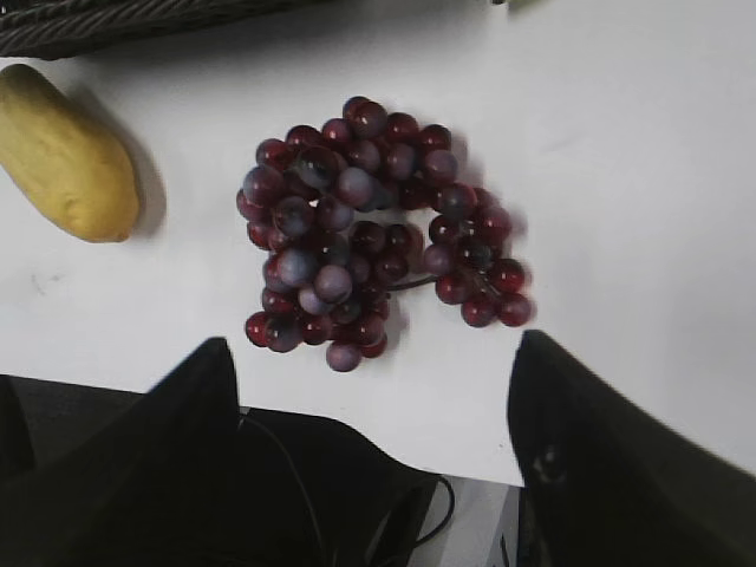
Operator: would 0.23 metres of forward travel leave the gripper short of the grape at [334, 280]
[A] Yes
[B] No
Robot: B
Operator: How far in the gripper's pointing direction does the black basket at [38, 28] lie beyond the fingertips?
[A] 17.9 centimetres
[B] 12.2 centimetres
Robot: A
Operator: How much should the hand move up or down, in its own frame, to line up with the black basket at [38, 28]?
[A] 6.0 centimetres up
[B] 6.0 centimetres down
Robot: A
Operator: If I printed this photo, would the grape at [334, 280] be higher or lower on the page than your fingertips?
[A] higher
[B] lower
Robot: A
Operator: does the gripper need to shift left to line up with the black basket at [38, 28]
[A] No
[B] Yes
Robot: B
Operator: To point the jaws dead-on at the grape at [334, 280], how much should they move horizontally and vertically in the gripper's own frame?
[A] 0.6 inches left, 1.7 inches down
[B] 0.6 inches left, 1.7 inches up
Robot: A
